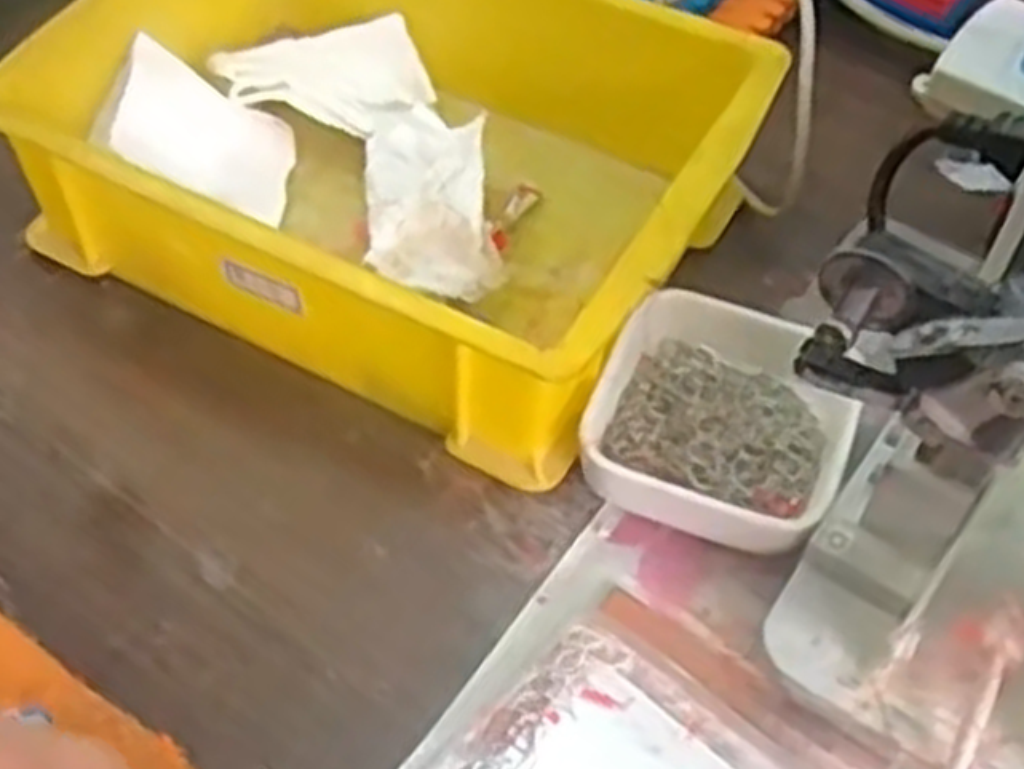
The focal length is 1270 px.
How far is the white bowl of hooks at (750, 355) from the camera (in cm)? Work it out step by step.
Opposite edges: (596, 381), (847, 466)
Real size: about 8.8 cm
Apparent size = sqrt((847 - 596)^2 + (466 - 381)^2) = 265 px
Depth = focal length * real size / apparent size = 1270 * 8.8 / 265 = 42.2 cm
